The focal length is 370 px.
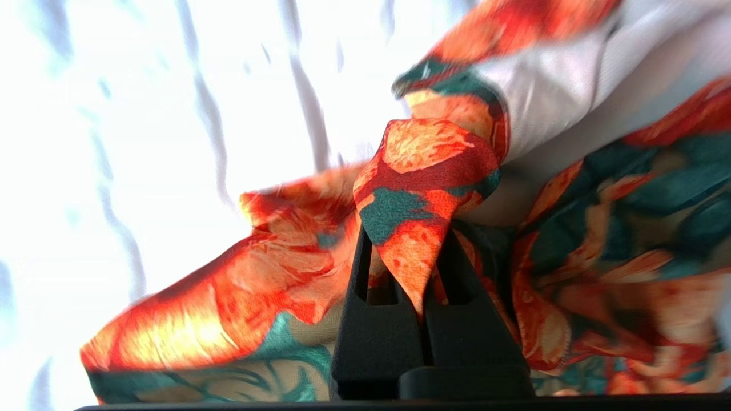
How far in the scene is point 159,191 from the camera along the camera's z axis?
215 millimetres

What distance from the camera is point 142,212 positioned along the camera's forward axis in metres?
0.213

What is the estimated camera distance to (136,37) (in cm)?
20.4

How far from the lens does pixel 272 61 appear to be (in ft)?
0.740

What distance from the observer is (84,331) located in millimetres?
209

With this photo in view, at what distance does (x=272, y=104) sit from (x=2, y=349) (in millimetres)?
200

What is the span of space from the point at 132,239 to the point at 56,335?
0.217 feet

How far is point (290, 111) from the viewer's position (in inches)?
9.15

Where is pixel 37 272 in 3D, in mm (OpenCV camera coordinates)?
(-180, 34, 200)

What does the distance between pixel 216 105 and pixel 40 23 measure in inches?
3.62

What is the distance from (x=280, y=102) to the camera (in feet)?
0.754

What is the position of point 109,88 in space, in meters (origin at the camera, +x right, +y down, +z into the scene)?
(-0.142, -0.067, 0.203)

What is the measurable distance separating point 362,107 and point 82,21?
160 mm

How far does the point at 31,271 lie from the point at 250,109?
0.148 meters

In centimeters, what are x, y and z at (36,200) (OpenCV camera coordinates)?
(-17.8, -0.5, 19.7)

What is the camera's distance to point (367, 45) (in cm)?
23.7

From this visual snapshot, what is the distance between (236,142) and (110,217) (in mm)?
82

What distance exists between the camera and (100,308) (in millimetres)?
210
